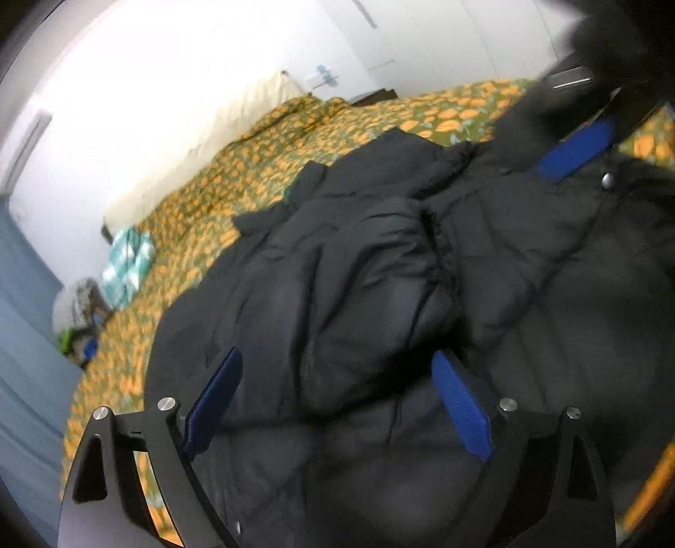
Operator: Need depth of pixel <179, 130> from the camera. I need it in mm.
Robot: Approx. 1300 mm.
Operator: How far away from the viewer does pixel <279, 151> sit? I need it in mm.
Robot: Approx. 1148 mm.
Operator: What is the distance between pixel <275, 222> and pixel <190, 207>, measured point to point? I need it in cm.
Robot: Approx. 105.9 cm.
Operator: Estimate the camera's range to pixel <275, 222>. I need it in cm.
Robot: Approx. 46.3 cm.
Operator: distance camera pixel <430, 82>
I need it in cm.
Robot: Approx. 130.4 cm.
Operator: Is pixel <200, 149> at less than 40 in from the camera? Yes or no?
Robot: No.
